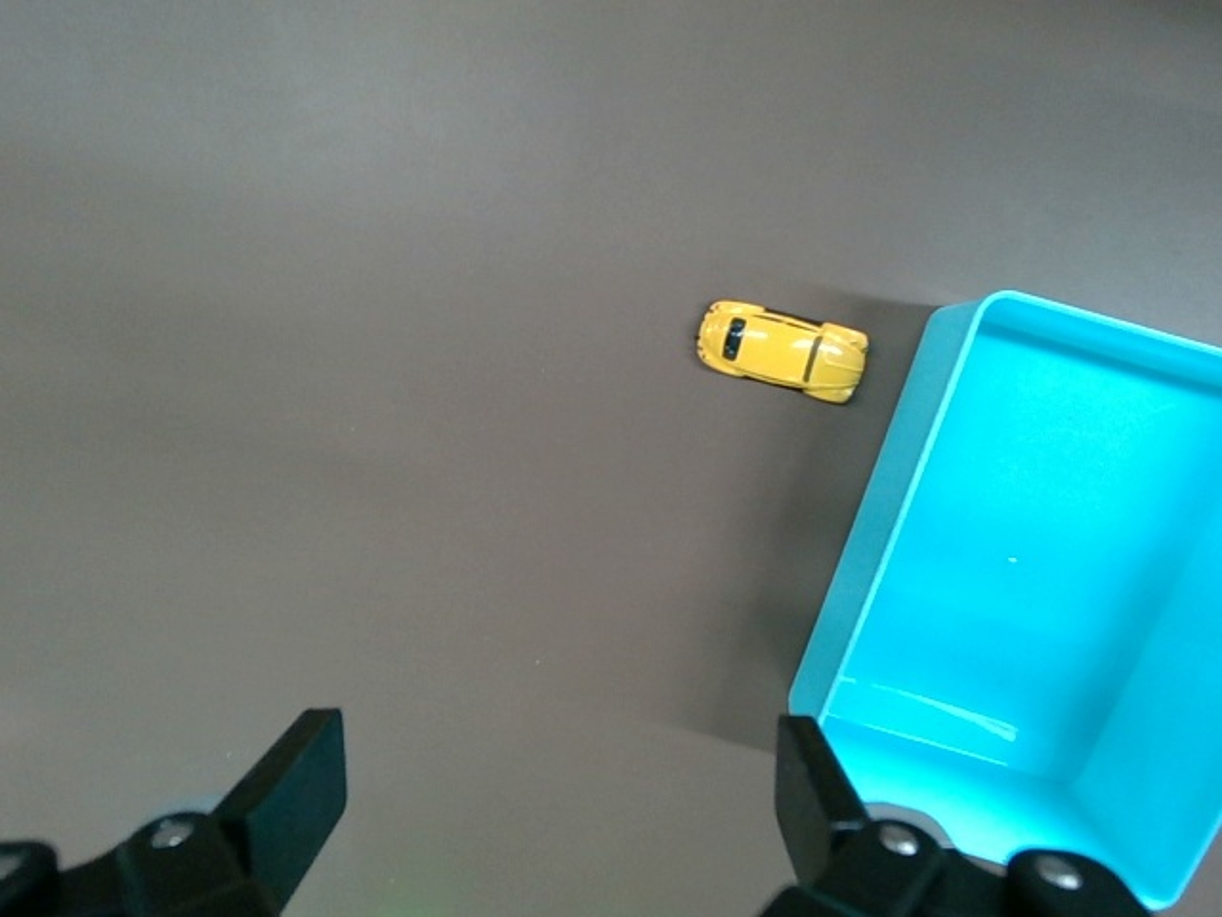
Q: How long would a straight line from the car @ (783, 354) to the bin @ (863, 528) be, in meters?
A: 0.121 metres
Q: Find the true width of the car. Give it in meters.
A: 0.044 metres
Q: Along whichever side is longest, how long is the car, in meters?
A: 0.109 metres
